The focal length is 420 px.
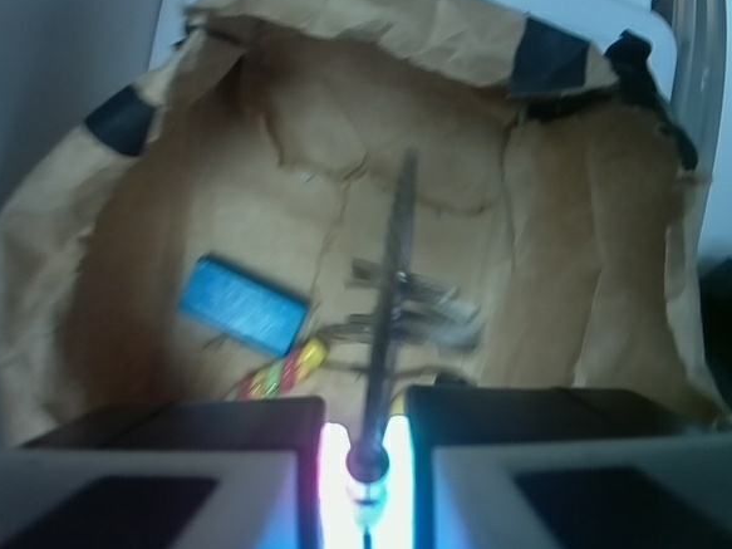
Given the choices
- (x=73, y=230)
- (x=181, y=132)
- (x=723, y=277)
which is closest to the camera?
(x=73, y=230)

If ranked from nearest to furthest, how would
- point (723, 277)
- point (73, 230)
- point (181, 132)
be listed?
point (73, 230) → point (181, 132) → point (723, 277)

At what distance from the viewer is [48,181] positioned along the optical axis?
0.341ft

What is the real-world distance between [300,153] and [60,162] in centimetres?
12.9

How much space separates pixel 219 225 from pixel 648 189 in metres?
0.192

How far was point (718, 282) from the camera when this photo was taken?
0.825 ft

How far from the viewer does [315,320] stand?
0.229 meters

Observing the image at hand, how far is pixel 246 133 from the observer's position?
21.2 centimetres

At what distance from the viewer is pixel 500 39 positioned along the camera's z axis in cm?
12.1

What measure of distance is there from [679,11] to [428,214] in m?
0.210

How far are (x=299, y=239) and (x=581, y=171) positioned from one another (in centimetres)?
14.1

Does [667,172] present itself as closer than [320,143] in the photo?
Yes

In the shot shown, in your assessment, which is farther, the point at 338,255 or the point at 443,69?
the point at 338,255

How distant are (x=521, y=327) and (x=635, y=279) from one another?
0.075 meters

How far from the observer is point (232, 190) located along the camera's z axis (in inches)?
8.47

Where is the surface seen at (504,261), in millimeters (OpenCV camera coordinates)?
(78, -7, 237)

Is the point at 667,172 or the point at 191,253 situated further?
the point at 191,253

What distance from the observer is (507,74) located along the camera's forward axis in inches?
4.92

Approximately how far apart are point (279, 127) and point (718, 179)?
27.7cm

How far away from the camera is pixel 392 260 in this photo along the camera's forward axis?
233 millimetres

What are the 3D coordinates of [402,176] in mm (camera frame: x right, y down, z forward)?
(20, -54, 228)

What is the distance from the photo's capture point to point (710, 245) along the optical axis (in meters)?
0.258

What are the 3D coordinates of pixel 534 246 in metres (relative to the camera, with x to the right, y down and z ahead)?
(0.090, -0.015, 0.222)
